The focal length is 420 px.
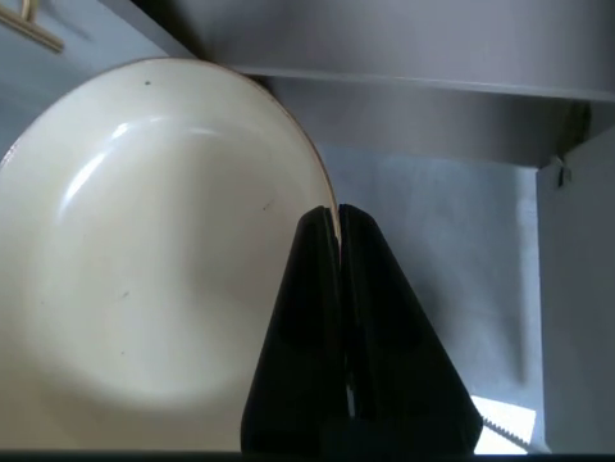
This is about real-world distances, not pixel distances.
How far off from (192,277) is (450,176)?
2.066ft

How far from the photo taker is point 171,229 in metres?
0.176

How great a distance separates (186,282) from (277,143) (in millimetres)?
69

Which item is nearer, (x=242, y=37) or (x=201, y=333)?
(x=201, y=333)

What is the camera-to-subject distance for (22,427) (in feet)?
0.501

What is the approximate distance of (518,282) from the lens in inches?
27.48

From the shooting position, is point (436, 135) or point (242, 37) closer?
point (242, 37)

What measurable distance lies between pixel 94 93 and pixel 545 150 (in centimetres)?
59.2

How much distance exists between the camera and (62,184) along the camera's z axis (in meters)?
0.177

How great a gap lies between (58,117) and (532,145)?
59.7 centimetres

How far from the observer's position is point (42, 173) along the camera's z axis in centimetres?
17.4

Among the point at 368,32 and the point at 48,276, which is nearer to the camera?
the point at 48,276

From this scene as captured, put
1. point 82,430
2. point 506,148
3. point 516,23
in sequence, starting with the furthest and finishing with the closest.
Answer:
point 506,148 → point 516,23 → point 82,430

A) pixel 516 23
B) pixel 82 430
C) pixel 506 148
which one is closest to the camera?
pixel 82 430

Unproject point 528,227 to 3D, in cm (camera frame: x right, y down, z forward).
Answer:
(36.1, -0.5, 68.5)

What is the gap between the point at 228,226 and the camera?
170mm

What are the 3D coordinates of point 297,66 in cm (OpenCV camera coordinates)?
(-0.9, -16.5, 42.0)

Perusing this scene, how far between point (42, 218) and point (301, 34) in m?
0.330

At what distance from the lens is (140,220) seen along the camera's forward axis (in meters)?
0.178

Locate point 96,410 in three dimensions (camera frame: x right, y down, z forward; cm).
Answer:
(-8.3, 7.0, 16.4)

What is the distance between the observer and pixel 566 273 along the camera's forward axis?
0.475m

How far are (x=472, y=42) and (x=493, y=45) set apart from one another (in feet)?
0.060

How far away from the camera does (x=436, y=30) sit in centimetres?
38.3
